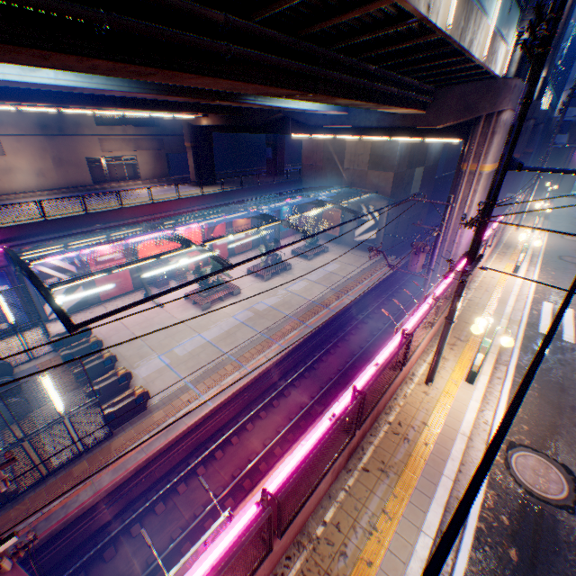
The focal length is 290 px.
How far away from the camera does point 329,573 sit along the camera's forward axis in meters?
4.98

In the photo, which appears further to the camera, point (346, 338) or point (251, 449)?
point (346, 338)

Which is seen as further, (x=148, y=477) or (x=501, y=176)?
(x=148, y=477)

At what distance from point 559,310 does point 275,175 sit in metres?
48.5

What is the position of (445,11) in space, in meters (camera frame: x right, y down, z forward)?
(4.41, -7.76, 8.08)

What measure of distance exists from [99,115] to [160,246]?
2479 centimetres

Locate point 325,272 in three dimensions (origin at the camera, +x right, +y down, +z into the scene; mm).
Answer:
(3846, -1622, 29656)

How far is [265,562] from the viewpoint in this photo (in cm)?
454

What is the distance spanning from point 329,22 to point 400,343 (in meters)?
8.55

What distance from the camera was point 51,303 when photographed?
10.8 m

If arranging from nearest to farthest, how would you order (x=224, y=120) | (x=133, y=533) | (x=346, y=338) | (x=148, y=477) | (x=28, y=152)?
1. (x=133, y=533)
2. (x=148, y=477)
3. (x=346, y=338)
4. (x=224, y=120)
5. (x=28, y=152)

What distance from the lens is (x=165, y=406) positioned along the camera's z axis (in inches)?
594

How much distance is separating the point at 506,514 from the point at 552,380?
5.45 m

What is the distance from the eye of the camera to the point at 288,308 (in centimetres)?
2355

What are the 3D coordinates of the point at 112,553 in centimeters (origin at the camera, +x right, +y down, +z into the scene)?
(-654, 990, 1076)

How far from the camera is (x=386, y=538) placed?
5.43 m

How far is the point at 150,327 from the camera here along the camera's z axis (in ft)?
68.9

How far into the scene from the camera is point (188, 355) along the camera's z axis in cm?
1841

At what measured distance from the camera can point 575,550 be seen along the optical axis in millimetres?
5492

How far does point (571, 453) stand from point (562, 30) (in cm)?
3174

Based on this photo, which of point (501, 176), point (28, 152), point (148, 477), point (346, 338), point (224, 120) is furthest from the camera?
point (28, 152)

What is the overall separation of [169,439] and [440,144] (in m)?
44.1

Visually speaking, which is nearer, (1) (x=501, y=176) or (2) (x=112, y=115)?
(1) (x=501, y=176)
